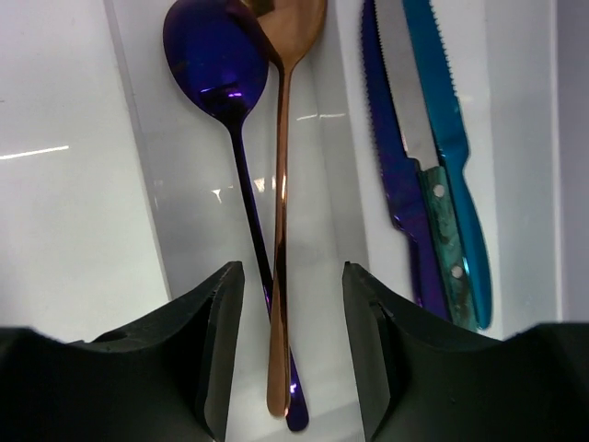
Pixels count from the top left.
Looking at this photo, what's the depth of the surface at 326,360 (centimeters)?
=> It's roughly 18.7 centimeters from the lens.
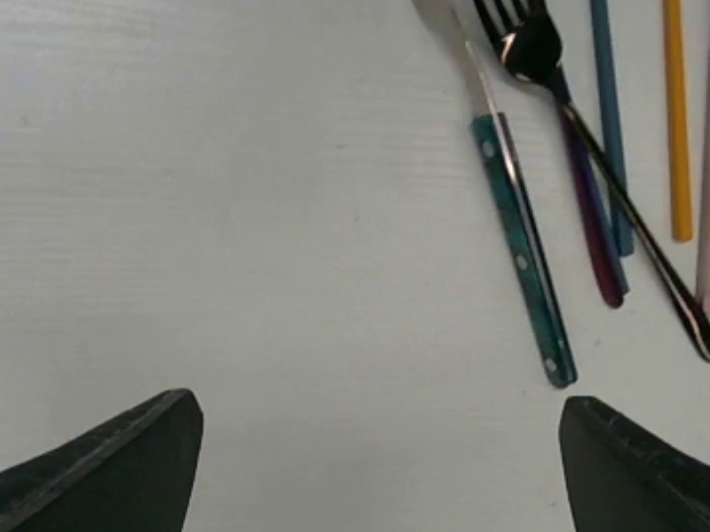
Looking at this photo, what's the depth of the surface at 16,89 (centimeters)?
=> It's roughly 25.0 centimeters from the lens.
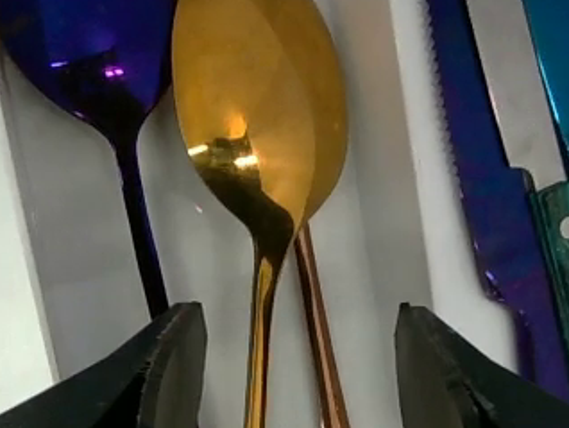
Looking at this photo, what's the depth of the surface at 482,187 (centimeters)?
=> It's roughly 18.8 centimeters from the lens.
